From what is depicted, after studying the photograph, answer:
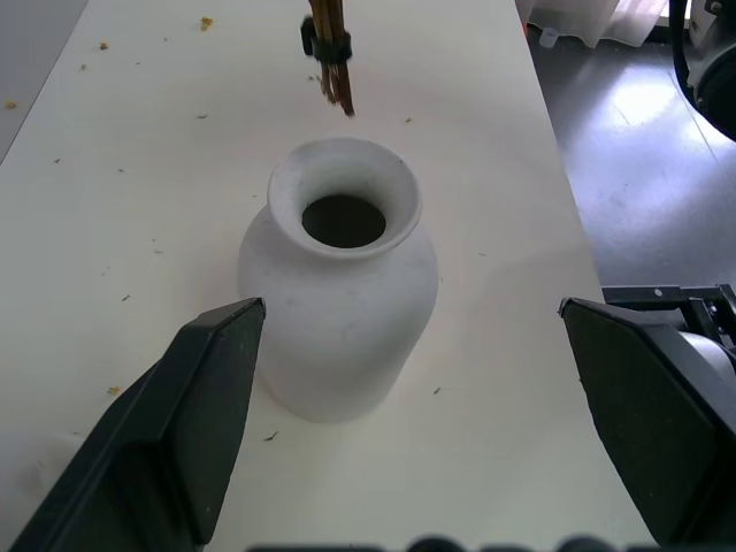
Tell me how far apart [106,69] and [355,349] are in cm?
34.9

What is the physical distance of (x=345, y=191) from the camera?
0.154 meters

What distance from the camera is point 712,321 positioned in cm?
84.0

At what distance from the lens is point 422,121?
0.364 metres

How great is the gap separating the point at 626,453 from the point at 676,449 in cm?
1.5

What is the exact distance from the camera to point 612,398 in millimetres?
84

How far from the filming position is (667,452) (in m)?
0.068

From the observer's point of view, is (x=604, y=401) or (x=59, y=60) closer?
(x=604, y=401)

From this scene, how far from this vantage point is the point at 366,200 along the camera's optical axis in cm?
15.4

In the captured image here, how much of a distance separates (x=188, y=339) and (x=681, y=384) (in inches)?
3.02

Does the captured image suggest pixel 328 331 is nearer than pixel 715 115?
Yes

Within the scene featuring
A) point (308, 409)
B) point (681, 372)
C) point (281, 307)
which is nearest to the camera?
point (681, 372)

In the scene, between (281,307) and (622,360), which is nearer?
(622,360)

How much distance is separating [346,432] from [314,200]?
138mm

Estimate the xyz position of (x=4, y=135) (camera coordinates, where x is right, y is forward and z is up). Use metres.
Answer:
(-0.257, 0.314, 0.102)

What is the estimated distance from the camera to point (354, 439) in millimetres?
238

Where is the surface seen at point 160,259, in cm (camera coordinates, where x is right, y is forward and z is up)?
(-12.8, 27.8, 1.3)

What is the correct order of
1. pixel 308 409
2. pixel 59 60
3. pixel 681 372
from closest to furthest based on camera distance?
pixel 681 372
pixel 308 409
pixel 59 60

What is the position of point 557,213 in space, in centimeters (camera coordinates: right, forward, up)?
(13.9, 33.1, 4.9)

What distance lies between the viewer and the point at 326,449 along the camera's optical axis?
0.234 meters

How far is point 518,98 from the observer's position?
0.390 metres

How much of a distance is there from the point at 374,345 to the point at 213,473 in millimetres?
89

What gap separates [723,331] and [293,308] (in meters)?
1.003
